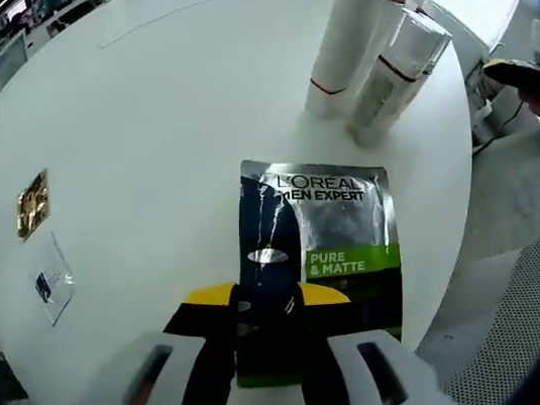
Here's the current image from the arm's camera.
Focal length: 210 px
Q: checking depth order, the spot at pixel column 137, row 202 or the smooth matt white table near column 153, row 127 nearer the camera?
Options: the spot at pixel column 137, row 202 | the smooth matt white table near column 153, row 127
A: the spot at pixel column 137, row 202
Q: which is deeper the spot at pixel column 413, row 165 or the spot at pixel column 425, row 240
Options: the spot at pixel column 413, row 165 | the spot at pixel column 425, row 240
A: the spot at pixel column 413, row 165
Q: Which of the spot at pixel column 278, row 25 and the spot at pixel column 423, row 276 is at the front, depth-wise?
Options: the spot at pixel column 423, row 276 | the spot at pixel column 278, row 25
A: the spot at pixel column 423, row 276
Q: What's the range from the camera to the spot at pixel column 273, row 69?
Options: 19.8 centimeters | 9.8 centimeters
A: 19.8 centimeters
